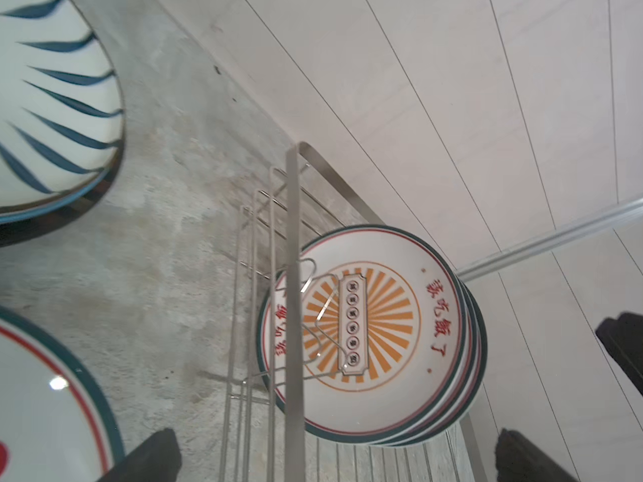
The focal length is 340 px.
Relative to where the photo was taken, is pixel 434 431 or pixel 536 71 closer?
pixel 434 431

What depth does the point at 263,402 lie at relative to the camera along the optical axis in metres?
0.28

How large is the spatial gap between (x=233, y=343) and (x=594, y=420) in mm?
783

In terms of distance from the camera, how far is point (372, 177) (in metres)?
0.66

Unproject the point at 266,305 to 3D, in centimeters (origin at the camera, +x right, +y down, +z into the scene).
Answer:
(-5.3, 6.0, 33.1)

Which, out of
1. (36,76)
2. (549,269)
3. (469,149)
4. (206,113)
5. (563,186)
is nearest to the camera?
(36,76)

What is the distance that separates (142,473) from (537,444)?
88.5 centimetres

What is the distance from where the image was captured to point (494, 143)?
606 millimetres

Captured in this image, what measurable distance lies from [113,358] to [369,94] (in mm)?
481

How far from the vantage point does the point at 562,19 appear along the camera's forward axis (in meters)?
0.45

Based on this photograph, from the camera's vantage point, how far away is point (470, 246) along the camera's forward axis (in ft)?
2.68

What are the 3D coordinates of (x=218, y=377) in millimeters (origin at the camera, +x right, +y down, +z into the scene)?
(-79, 99, 262)

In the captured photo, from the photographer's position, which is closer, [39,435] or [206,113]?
[39,435]

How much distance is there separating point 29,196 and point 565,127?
2.369 ft

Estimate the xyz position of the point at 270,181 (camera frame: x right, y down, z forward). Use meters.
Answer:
(-0.061, -0.066, 0.412)

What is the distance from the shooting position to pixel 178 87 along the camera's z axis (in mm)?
351

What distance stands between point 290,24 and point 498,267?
2.411 feet

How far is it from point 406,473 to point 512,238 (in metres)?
0.59

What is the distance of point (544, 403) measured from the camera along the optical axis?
0.72m

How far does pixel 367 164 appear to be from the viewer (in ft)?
2.10

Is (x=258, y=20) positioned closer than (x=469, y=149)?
Yes

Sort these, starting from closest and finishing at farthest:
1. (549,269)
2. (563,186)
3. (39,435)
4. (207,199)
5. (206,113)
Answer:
1. (39,435)
2. (207,199)
3. (206,113)
4. (563,186)
5. (549,269)

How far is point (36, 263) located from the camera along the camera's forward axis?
0.654 feet
